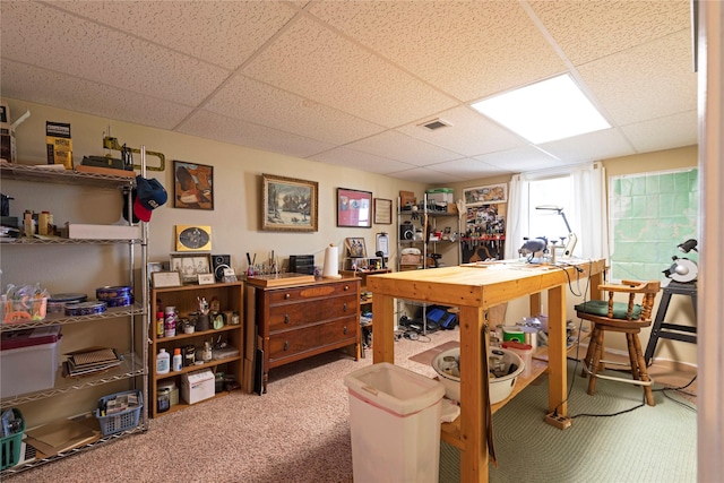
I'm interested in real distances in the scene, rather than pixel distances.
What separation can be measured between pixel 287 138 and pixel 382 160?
3.80 feet

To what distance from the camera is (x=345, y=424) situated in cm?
212

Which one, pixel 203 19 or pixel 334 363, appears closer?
pixel 203 19

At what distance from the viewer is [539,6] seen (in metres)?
1.22

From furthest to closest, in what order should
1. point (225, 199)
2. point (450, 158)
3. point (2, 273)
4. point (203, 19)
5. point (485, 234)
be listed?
1. point (485, 234)
2. point (450, 158)
3. point (225, 199)
4. point (2, 273)
5. point (203, 19)

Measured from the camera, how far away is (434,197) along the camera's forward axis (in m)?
4.69

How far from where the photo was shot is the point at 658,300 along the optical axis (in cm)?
321

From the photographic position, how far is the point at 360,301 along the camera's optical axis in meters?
3.45

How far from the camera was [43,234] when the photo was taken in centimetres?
190

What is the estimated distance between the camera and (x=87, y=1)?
3.92 feet

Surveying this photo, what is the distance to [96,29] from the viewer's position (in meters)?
1.35

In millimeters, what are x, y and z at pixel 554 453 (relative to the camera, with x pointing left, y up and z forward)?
(-1102, -1209, 1797)

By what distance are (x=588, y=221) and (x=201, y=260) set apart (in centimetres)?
402

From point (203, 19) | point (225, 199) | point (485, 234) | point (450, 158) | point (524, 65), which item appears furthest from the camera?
point (485, 234)

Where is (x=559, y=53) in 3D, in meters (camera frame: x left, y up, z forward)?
(-0.96, 0.91, 1.53)

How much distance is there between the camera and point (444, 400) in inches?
63.9

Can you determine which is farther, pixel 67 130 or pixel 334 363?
pixel 334 363

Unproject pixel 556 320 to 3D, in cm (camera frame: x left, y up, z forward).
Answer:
(-126, -51, 204)

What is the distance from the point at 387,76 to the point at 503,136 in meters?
1.45

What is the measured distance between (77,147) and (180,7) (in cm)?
161

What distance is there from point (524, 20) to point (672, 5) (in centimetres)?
53

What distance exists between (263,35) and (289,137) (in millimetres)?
1333

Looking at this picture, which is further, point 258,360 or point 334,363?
point 334,363
